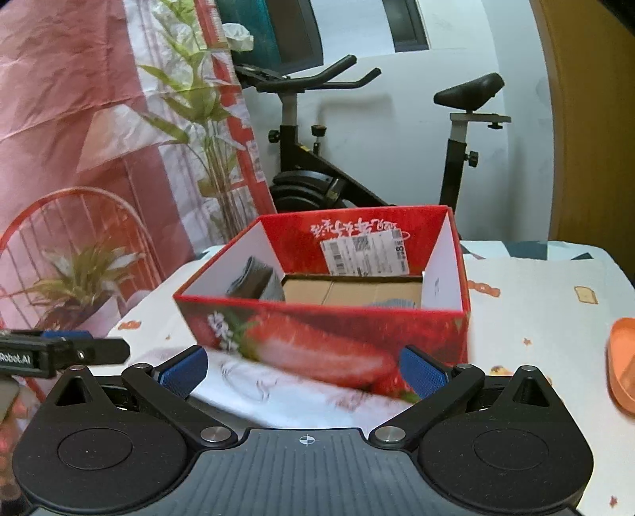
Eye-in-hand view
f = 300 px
Input: Estimate how far the spot at pixel 548,351 lies from the spot at pixel 271,112 in the physical scene. Give it in m. A rough figure will do.
Output: 1.28 m
Input: Please report the distance between the lens and the spot at pixel 517,280. Give it in m. A rough figure will do.
Output: 0.38 m
Input: camera to the spot at pixel 172,271 distance pls
Give it in m. A rough figure will do.
Output: 0.68 m
